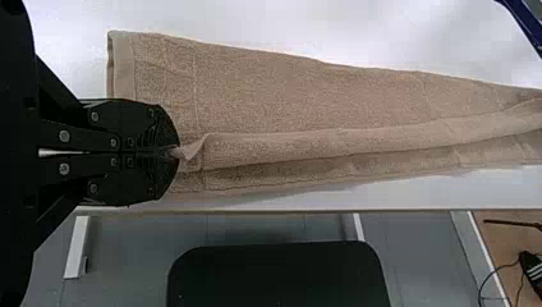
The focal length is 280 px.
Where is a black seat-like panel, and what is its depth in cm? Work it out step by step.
Position in the image: (278, 274)
Endpoints: (169, 273), (382, 273)
Size in pixels = 382 − 169 = 213 px
True size ≈ 57.4 cm
Depth = focal length × true size ÷ size in pixels = 280 × 57.4 ÷ 213 = 75.5 cm
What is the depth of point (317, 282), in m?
0.71
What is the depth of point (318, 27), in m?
0.39
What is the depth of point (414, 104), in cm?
39.4
